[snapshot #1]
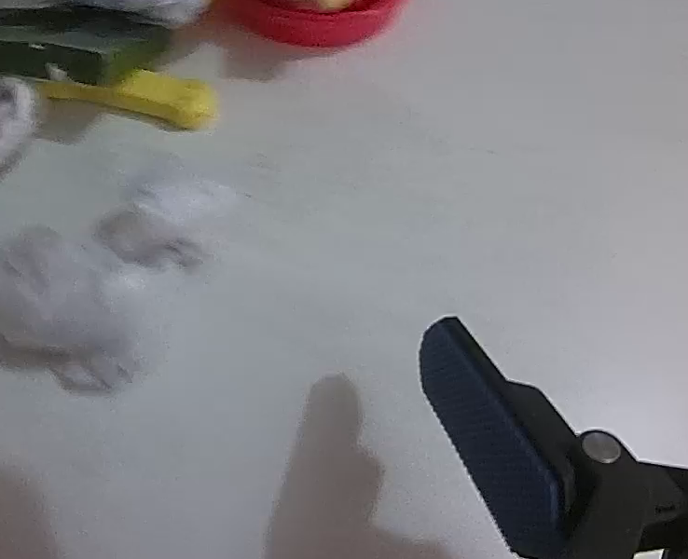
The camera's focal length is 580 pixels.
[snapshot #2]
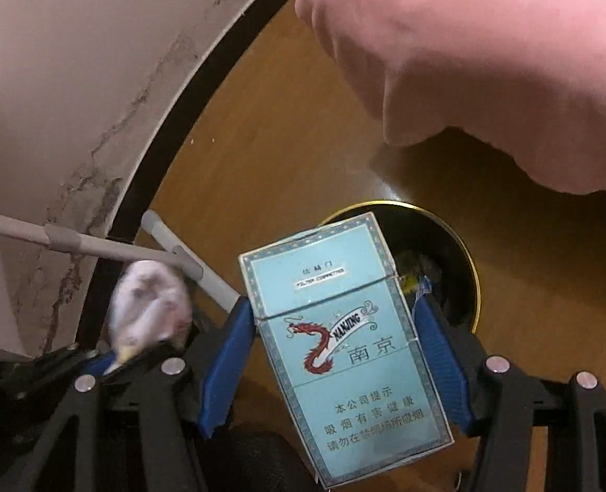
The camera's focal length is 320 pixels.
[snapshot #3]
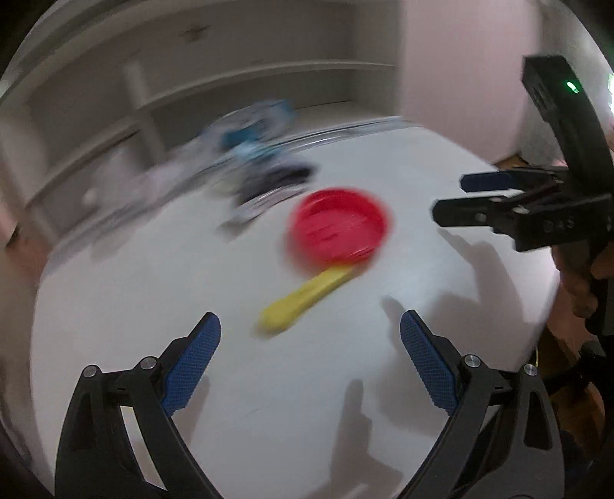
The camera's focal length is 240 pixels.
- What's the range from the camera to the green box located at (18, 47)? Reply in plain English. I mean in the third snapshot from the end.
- That's 15.1 cm.
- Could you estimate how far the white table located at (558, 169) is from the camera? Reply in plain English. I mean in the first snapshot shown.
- Roughly 18.7 cm from the viewpoint.
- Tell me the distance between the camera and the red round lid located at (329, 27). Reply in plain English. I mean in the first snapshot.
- 19.1 cm or so.
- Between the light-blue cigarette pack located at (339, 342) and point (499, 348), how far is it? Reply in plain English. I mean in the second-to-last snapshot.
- It's about 52.4 cm.
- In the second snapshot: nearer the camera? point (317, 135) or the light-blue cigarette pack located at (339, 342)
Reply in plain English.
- The light-blue cigarette pack located at (339, 342) is the nearer one.
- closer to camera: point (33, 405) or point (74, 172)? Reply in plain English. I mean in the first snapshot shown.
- I'd say point (33, 405).
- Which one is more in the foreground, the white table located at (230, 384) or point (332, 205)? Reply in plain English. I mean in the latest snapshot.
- The white table located at (230, 384) is closer.
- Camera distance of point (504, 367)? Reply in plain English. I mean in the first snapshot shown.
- That's 15.3 cm.
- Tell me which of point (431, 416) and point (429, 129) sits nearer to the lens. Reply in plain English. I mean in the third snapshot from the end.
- Point (431, 416) is the nearer one.
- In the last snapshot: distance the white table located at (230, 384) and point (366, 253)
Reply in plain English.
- Looks like 13.9 cm.
